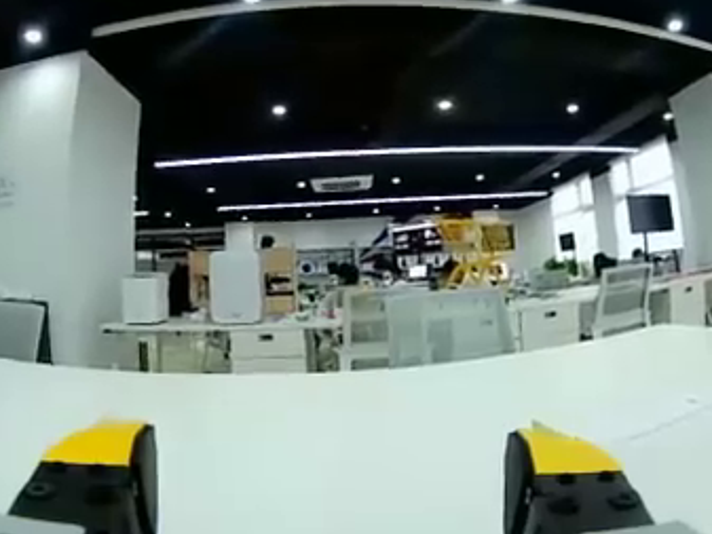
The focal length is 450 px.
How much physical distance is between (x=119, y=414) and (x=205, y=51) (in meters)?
3.49

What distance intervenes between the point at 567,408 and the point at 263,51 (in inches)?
144.27

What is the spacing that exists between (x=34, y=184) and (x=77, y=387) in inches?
85.40

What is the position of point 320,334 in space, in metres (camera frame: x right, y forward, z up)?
(-0.215, 2.711, -0.415)

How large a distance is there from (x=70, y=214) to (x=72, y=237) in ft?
0.48

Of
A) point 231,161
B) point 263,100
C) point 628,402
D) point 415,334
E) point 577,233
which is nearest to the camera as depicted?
point 628,402

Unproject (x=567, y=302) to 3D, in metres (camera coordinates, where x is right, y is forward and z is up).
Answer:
(1.275, 2.483, -0.241)

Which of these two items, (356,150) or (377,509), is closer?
(377,509)

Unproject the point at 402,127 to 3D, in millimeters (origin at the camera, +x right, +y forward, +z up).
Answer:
(576, 5171, 1662)

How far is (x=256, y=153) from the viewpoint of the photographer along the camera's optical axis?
5.09 meters

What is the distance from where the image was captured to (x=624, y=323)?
250.7cm

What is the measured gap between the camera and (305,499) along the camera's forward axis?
41.3cm

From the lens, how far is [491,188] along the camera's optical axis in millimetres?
5696

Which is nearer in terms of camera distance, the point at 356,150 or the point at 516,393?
the point at 516,393

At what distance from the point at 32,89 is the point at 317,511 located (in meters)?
3.18

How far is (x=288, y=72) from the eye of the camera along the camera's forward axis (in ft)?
12.49

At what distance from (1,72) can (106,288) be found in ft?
6.00

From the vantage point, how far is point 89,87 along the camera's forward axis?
2.46 meters

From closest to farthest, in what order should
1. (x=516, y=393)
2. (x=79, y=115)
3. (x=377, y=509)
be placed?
(x=377, y=509) → (x=516, y=393) → (x=79, y=115)

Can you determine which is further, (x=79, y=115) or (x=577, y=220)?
(x=577, y=220)

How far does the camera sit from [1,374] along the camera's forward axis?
81.0 centimetres

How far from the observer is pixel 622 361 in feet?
2.61

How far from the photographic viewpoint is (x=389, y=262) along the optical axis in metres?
5.60
